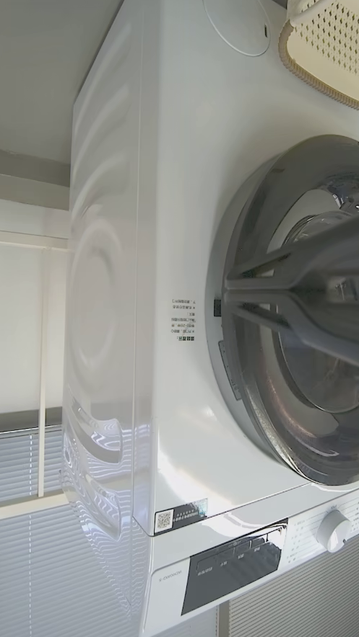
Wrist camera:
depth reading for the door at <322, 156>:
0.411 m.
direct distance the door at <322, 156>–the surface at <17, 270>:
0.864 m.
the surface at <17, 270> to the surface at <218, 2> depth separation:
0.607 m.
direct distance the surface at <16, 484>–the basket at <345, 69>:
1.227 m.
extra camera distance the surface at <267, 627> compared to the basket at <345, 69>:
0.993 m.
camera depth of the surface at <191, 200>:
0.380 m.
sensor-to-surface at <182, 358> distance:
0.379 m.
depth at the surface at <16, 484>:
1.035 m.
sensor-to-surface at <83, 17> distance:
0.488 m.
